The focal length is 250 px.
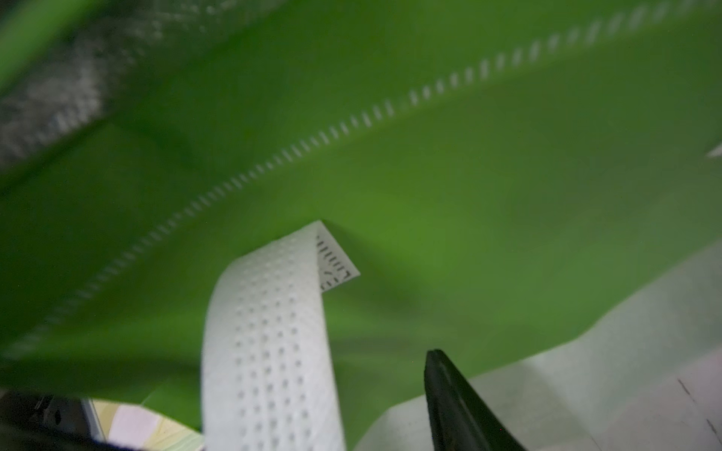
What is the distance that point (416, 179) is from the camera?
6.2cm

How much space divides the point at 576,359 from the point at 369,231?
0.198 metres

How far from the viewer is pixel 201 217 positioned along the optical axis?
0.061m

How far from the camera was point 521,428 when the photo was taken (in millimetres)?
167

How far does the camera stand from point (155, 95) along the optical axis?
4.7 cm

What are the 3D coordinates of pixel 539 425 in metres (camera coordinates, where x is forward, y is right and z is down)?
(0.165, 0.119, 0.125)

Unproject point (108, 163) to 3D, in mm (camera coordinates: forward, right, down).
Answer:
(50, -50, -11)

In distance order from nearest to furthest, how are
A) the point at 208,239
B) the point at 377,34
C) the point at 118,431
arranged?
the point at 377,34, the point at 208,239, the point at 118,431

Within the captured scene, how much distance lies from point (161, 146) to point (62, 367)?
5.8 centimetres

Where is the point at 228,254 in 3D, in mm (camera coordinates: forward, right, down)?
(67, -35, 9)

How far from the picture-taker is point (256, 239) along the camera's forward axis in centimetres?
6.7

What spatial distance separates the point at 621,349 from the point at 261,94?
9.85 inches

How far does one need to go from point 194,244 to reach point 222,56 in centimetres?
4.1

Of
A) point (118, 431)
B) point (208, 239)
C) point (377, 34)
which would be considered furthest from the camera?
point (118, 431)

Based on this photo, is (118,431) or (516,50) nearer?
(516,50)

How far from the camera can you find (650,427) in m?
0.151

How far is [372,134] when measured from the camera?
5.4cm

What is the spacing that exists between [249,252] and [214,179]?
0.80 inches

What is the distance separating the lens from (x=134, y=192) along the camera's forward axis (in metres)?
0.054

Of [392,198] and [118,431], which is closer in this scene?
[392,198]

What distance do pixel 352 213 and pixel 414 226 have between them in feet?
0.060

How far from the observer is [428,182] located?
0.205ft
